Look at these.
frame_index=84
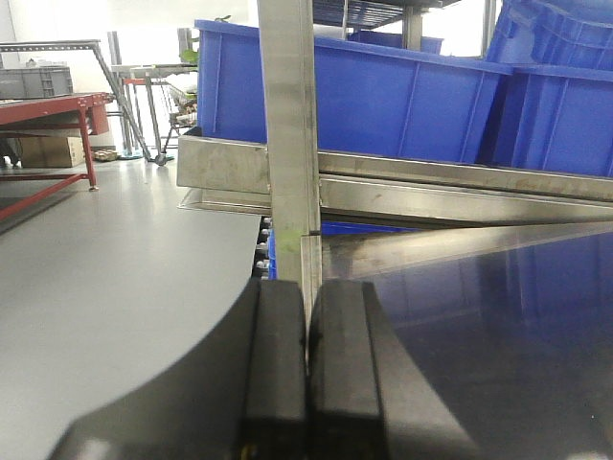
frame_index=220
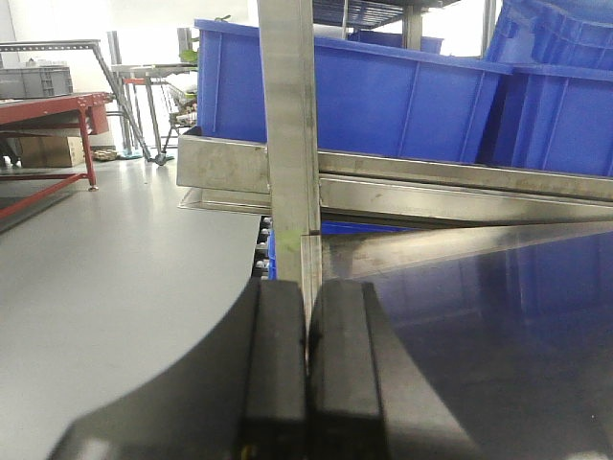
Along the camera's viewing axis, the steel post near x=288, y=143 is 0.6 m out.
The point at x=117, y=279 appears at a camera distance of 2.1 m.
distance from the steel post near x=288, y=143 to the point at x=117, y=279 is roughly 1.7 m
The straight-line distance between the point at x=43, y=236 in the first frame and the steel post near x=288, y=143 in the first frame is 2.5 m.
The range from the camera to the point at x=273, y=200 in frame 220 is 0.6 m.
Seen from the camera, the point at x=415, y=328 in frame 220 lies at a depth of 0.4 m.
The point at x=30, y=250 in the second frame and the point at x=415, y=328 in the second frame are 2.5 m apart.
